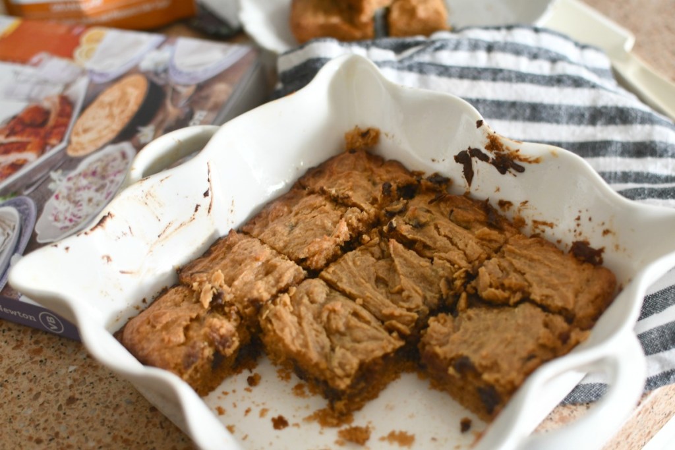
measured depth of the baked dessert in pan @ (375,289): 41.4 cm.
depth reading for the cut square of bar @ (493,352): 37.6 cm.
depth reading for the dish handle @ (168,151): 43.9 cm.
nearer item, the surface at (16,158) vs the surface at (504,249): The surface at (504,249).
distance camera to the surface at (602,206): 40.1 cm.
direct distance the dish handle @ (168,151)–the cut square of bar @ (493,352): 18.0 cm.
the surface at (604,214) depth from viewpoint: 40.1 cm.
